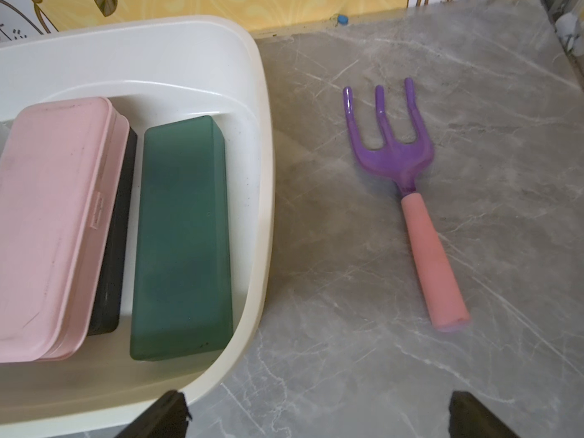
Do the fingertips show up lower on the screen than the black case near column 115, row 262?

Yes.

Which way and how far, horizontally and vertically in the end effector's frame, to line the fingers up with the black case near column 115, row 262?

17.1 cm left, 3.4 cm down.

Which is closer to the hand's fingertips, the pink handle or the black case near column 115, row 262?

The pink handle.

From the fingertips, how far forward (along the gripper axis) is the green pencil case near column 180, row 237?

14.7 cm.

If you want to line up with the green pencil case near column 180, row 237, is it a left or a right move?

Left.

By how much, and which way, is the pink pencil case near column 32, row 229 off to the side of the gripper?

21.0 cm left.

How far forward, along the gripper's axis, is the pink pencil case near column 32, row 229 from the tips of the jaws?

13.0 cm.

